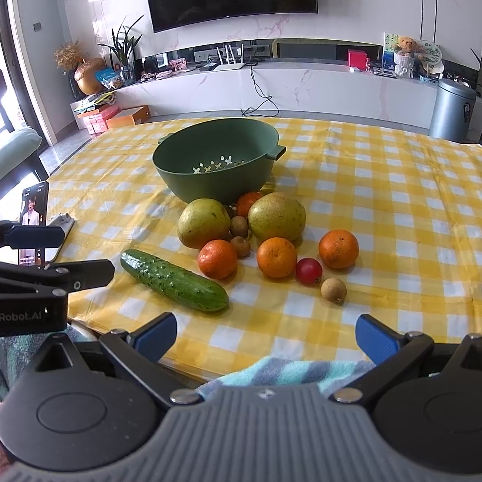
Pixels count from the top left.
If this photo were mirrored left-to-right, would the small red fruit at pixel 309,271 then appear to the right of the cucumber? no
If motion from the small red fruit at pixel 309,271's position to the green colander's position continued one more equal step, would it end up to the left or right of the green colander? left
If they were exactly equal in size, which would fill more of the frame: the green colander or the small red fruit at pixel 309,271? the small red fruit
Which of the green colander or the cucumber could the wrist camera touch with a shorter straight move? the cucumber
